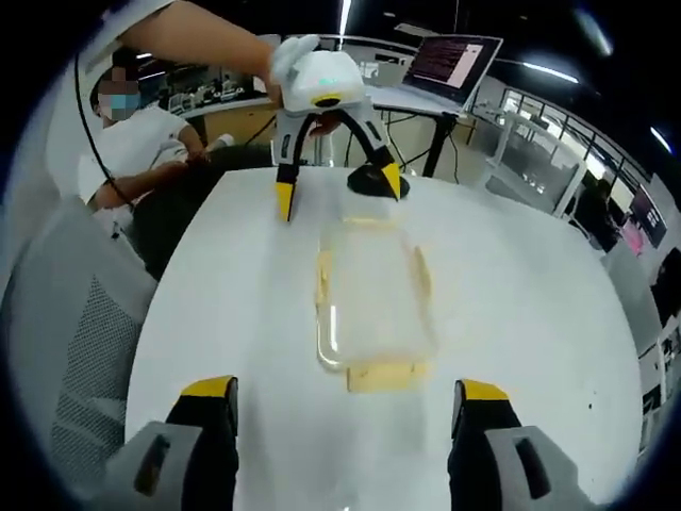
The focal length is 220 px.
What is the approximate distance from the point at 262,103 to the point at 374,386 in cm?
174.9

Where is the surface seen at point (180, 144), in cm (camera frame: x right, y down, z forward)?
(-59.6, -47.0, 56.4)

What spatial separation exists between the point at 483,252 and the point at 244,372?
33.9 cm

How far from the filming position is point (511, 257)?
0.958 ft

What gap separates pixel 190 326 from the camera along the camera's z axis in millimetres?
180

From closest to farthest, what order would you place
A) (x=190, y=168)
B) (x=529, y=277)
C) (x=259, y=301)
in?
(x=259, y=301) < (x=529, y=277) < (x=190, y=168)

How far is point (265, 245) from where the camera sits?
0.256 meters

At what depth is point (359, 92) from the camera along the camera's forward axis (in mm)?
150

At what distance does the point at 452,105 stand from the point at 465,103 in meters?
0.036

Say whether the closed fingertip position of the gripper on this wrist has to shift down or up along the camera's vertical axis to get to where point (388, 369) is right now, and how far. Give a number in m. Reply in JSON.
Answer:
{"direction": "down", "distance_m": 0.028}

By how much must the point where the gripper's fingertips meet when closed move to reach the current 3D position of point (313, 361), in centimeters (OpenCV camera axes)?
(-3.6, 2.0, 5.0)

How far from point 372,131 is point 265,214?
0.179m

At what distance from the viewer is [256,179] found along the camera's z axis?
0.356 metres

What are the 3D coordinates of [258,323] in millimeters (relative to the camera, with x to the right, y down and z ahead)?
(-78, 48, 194)

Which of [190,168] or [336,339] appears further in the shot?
[190,168]

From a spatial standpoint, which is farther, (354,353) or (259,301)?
(259,301)

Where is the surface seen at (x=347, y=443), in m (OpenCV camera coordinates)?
(0.004, 0.132, 0.135)

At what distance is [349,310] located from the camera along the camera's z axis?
0.211 meters

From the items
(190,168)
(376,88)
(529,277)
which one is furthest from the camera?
(190,168)

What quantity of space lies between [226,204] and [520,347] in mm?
451

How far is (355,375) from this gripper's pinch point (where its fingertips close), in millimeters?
48

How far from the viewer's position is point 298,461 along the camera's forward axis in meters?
0.122

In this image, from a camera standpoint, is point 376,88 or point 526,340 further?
point 376,88

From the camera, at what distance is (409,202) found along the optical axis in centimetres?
34.4

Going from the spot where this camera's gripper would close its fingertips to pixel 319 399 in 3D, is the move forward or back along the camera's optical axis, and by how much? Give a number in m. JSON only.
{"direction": "forward", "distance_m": 0.029}

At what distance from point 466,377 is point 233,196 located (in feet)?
1.303

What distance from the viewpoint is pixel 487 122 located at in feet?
9.444
